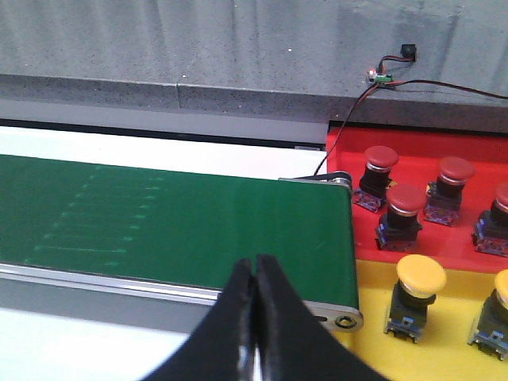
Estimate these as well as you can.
Does the left side of the frame lie nearer to the red button at x=382, y=156 than the right side does? No
Suppose you trimmed away the left half of the picture. Would most of the red button at x=382, y=156 remain? Yes
If the frame stays fixed, which way must the picture move to put the red tray at x=421, y=150 in the centre, left or right? Left
Is the claim 'the yellow tray at x=443, y=356 is not on the right side of the photo' correct? No
